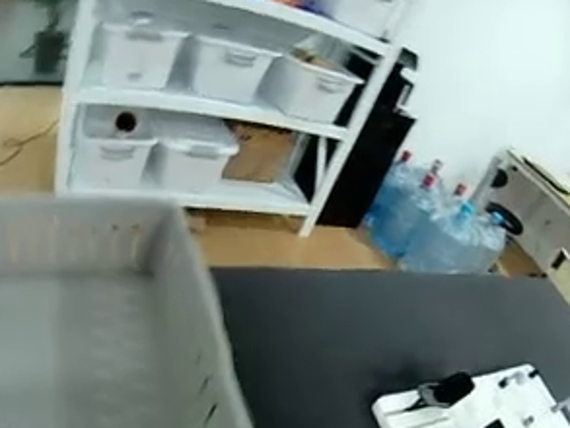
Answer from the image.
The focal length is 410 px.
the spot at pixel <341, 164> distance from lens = 1.83 m
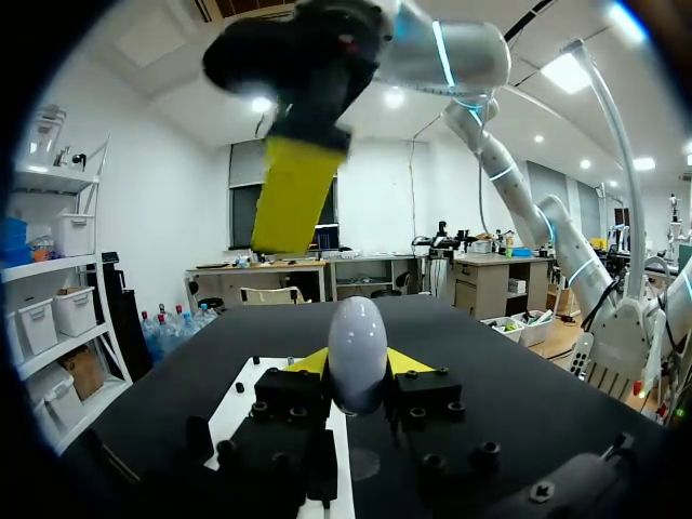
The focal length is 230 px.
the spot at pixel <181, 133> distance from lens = 1.75 m
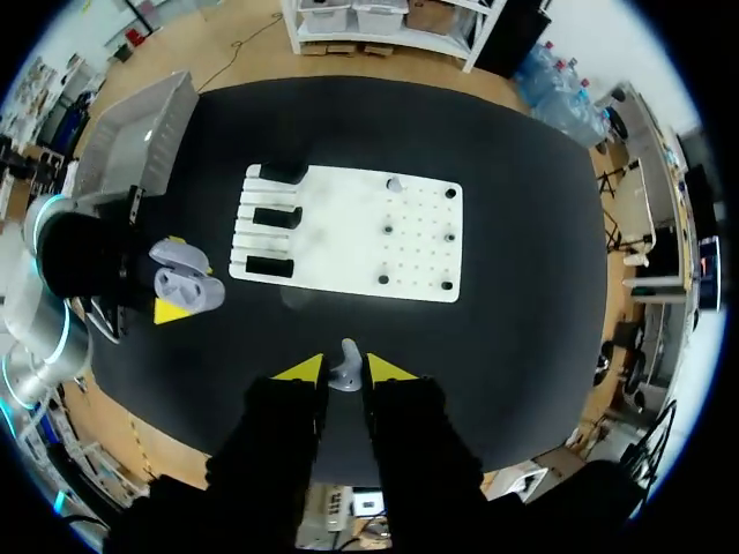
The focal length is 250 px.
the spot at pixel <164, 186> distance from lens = 0.30 m
